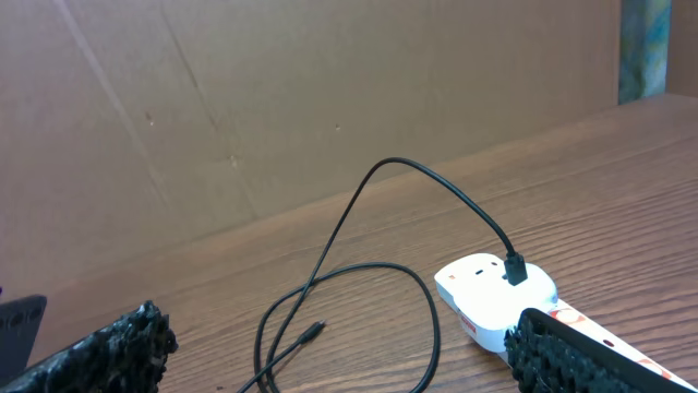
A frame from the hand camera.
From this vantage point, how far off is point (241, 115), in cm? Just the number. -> 59.4
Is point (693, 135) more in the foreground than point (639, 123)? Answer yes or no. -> Yes.
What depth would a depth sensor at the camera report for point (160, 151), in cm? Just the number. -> 61.2
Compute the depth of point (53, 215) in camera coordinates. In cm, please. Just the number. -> 64.8
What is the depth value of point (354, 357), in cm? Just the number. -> 32.1
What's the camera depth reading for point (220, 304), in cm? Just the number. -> 46.1
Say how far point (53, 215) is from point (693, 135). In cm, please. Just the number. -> 102.1
